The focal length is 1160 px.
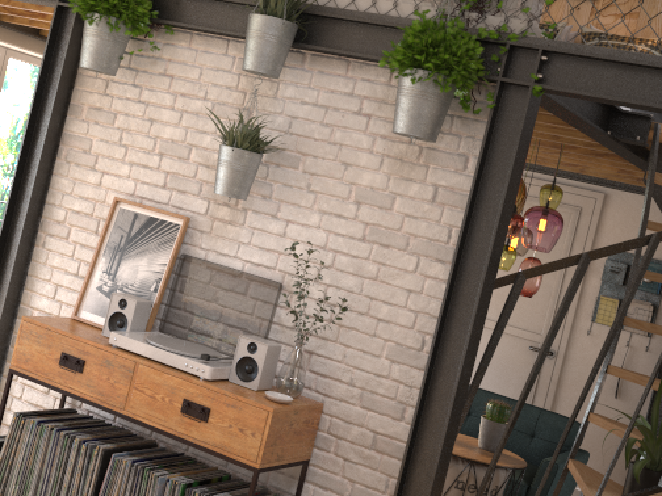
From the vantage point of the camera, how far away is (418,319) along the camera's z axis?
461 cm

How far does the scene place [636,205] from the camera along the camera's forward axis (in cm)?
899

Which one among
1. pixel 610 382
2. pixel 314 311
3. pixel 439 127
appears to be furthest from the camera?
pixel 610 382

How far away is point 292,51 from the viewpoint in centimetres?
493

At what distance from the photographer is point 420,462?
4.52m

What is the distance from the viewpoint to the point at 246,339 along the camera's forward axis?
462cm

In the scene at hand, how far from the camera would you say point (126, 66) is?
5.30m

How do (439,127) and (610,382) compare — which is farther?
(610,382)

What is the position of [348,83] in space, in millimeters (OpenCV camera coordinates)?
(72, -681, 4806)

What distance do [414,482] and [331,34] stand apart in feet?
5.97

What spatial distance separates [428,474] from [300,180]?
129cm

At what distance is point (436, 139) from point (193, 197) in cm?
114

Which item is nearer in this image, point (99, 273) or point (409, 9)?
point (409, 9)

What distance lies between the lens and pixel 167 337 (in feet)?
16.0

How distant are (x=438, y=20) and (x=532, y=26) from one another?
36 centimetres

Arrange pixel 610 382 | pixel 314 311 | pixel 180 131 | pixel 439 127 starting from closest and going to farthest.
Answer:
pixel 439 127
pixel 314 311
pixel 180 131
pixel 610 382

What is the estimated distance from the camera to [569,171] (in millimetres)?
8703

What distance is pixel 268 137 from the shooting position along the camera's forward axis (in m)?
4.95

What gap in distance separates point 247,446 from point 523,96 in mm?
1671

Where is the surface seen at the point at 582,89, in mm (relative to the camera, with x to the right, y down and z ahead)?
(916, -583, 4355)

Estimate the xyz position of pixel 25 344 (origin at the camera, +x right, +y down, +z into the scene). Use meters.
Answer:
(-1.29, 0.41, 4.86)

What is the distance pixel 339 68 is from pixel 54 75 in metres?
1.48

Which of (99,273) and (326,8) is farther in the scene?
(99,273)
